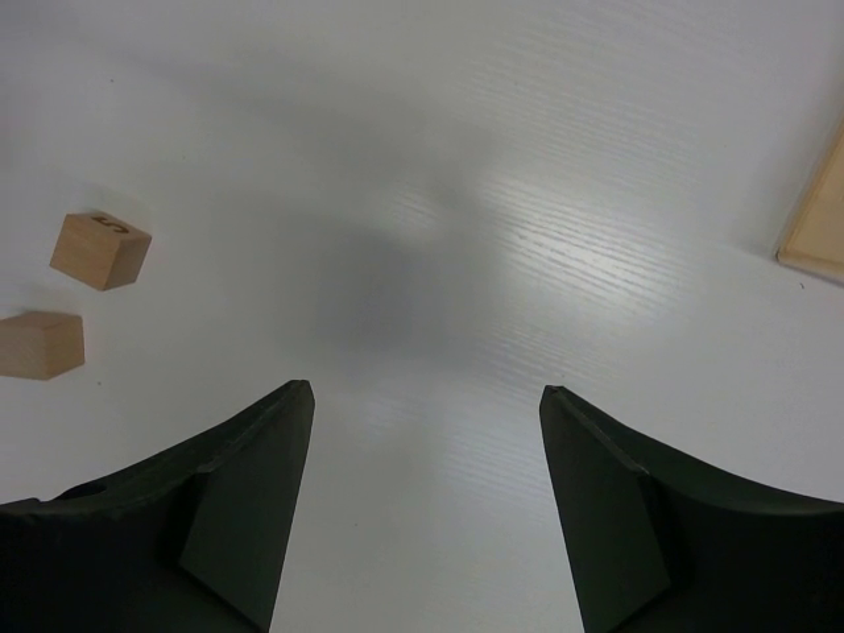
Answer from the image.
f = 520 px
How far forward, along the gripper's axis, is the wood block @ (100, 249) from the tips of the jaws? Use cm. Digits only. 11.8
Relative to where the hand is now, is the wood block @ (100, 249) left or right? left
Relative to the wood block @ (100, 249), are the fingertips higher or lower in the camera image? lower
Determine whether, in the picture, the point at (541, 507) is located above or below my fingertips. below
